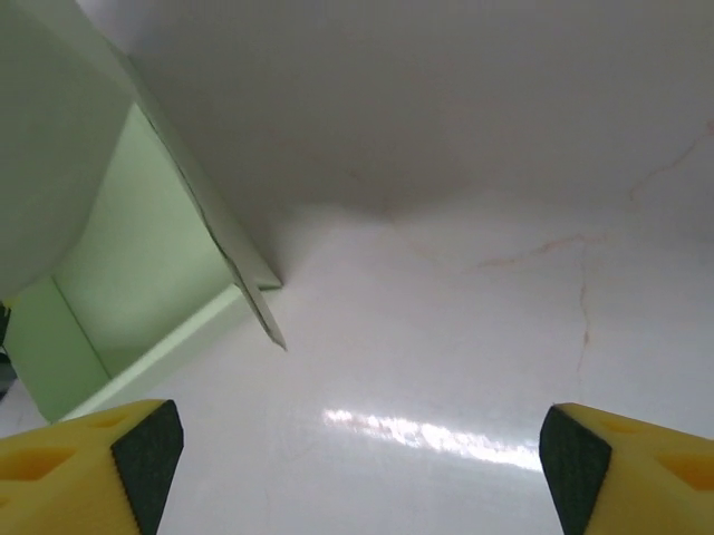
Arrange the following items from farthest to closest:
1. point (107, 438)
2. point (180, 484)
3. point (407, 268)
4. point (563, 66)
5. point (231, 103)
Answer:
point (180, 484) > point (231, 103) > point (407, 268) > point (563, 66) > point (107, 438)

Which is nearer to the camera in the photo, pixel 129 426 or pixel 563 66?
pixel 129 426

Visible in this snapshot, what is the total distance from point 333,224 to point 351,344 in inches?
2.05

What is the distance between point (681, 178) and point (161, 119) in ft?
0.71

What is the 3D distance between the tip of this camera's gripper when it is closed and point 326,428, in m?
0.11

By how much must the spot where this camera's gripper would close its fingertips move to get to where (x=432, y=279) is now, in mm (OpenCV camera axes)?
(29, -29, 77)

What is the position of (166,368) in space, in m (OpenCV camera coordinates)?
(-0.090, 0.048, 0.209)

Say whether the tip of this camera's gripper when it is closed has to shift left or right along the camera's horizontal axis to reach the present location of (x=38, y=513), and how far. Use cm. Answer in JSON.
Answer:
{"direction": "left", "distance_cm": 4.1}

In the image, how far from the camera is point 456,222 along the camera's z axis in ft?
0.54

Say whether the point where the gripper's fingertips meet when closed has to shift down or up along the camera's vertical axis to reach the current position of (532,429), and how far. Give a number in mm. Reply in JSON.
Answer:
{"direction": "down", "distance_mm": 26}

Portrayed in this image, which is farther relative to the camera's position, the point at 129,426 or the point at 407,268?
the point at 407,268

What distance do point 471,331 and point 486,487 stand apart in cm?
6.2

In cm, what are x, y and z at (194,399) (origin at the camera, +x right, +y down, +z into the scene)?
(-8.4, 6.9, 22.8)

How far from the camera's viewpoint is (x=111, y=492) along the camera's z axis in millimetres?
70

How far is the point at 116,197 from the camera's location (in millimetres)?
227

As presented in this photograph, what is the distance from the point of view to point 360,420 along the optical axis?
18.9 cm

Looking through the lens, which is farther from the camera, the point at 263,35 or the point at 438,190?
the point at 263,35

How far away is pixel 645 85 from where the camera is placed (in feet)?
0.45

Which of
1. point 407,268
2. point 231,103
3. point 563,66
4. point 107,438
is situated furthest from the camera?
point 231,103

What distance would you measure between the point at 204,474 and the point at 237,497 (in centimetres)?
2.2

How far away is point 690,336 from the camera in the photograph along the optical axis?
0.14 meters

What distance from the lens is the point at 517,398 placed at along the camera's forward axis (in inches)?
6.38

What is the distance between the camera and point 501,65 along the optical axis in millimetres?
153

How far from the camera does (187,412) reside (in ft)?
0.76

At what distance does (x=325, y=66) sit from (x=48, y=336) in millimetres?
194

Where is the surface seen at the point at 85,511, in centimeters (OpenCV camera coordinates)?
(-4.0, 3.6, 6.4)

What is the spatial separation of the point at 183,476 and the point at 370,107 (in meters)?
0.21
